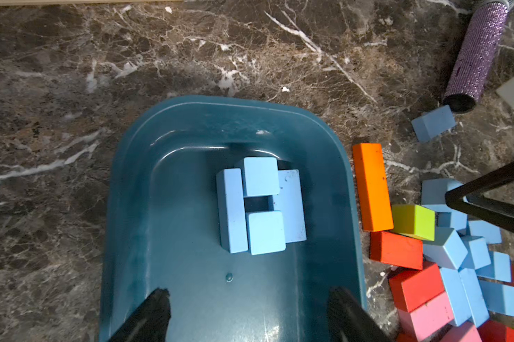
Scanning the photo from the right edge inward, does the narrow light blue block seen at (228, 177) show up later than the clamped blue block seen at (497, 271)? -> yes
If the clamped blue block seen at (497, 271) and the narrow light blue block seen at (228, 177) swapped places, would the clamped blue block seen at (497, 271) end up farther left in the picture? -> yes
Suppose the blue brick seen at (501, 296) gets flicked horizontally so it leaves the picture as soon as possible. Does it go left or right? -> right
